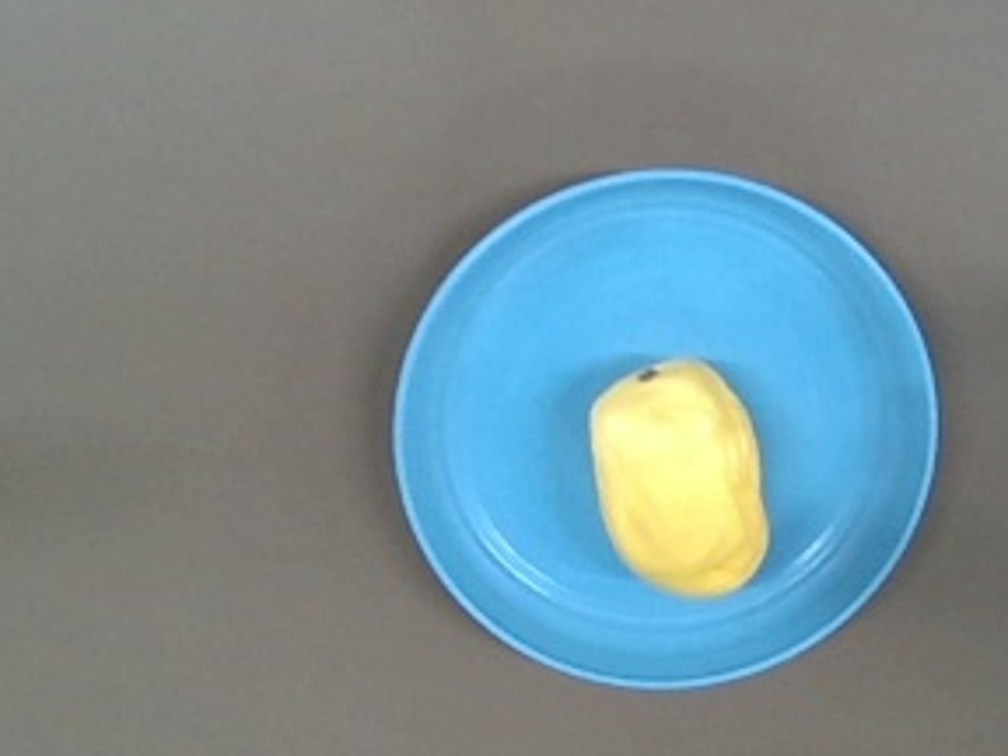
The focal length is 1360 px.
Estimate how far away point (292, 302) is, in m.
0.50
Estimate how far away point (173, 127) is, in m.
0.48
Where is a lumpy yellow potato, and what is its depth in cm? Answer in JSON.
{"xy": [673, 432], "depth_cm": 46.7}
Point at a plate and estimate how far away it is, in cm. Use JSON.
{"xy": [635, 267], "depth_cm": 49.1}
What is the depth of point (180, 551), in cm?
52.2
